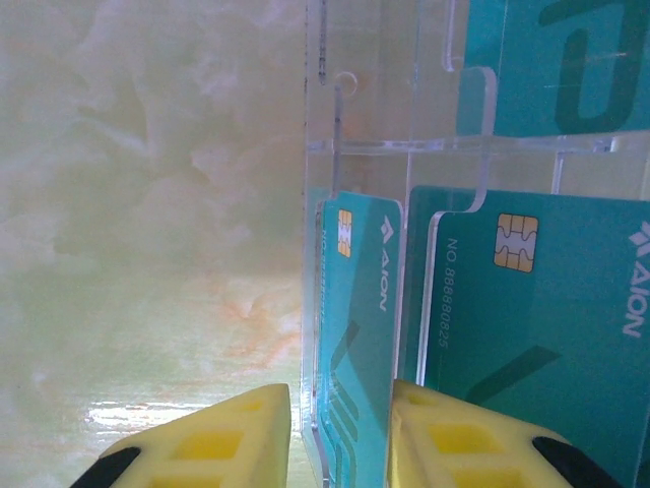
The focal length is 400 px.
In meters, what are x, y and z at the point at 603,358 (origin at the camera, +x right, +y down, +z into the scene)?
(0.048, 0.020, 0.068)

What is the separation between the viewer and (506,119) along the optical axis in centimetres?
8.5

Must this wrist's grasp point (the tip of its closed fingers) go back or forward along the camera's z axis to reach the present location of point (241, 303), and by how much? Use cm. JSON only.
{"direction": "forward", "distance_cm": 3.5}

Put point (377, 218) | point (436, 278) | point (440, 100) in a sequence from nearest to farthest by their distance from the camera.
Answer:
point (377, 218), point (436, 278), point (440, 100)

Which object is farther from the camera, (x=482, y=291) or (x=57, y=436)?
(x=57, y=436)

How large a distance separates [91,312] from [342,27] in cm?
11.6

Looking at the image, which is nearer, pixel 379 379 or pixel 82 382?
pixel 379 379

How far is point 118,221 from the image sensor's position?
119 mm

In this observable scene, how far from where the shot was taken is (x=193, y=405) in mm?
133

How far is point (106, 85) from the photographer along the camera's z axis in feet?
0.366

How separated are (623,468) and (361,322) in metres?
0.052

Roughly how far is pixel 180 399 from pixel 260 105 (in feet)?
0.325

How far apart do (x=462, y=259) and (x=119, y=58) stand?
0.108 m

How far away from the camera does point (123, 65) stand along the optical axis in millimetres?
111

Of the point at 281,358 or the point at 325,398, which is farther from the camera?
the point at 281,358

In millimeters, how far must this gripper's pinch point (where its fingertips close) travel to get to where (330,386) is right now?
11

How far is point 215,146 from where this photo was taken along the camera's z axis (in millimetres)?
118

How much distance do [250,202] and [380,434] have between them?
0.075m

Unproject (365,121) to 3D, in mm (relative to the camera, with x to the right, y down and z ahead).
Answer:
(11, -37, 120)

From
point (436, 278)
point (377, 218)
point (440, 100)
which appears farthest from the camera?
point (440, 100)

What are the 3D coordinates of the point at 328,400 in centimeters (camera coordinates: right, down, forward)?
(0.0, 4.2, 10.6)

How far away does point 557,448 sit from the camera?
60mm

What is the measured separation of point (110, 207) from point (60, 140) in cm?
2.3

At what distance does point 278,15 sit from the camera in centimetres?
11.2

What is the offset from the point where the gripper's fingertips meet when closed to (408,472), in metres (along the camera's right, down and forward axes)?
(0.012, 0.001, -0.027)

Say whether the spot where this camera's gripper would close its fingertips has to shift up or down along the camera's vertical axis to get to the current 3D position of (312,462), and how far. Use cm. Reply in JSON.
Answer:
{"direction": "down", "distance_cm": 3.9}

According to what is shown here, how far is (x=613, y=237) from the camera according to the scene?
0.216 feet
